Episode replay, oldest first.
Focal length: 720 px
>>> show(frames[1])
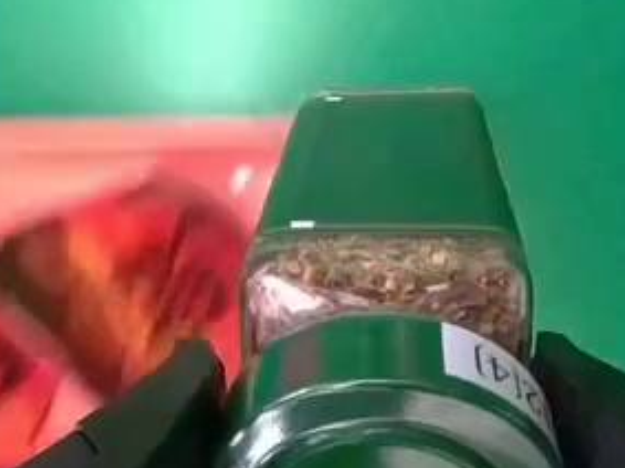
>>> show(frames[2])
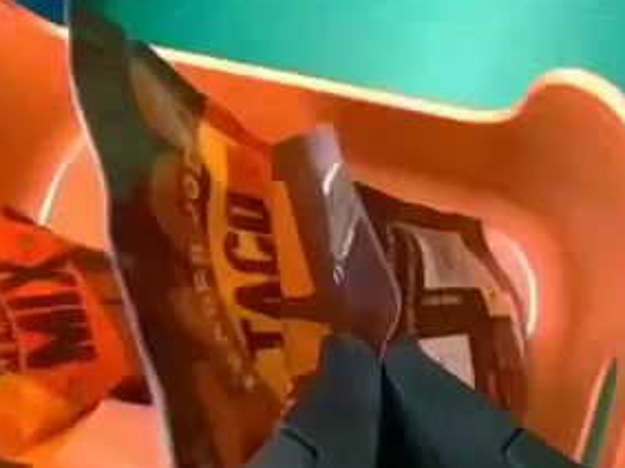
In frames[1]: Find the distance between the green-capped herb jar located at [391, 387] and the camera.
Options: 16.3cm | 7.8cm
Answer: 7.8cm
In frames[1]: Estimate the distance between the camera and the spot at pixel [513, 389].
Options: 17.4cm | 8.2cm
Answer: 8.2cm
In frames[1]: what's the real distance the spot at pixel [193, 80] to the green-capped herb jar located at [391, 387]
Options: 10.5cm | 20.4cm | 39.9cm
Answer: 20.4cm
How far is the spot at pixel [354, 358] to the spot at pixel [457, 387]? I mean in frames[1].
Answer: 1.2cm.
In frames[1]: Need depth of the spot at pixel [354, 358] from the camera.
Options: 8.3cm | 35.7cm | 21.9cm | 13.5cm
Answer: 8.3cm
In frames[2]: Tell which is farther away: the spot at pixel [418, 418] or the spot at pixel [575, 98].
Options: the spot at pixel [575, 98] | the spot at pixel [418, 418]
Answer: the spot at pixel [575, 98]
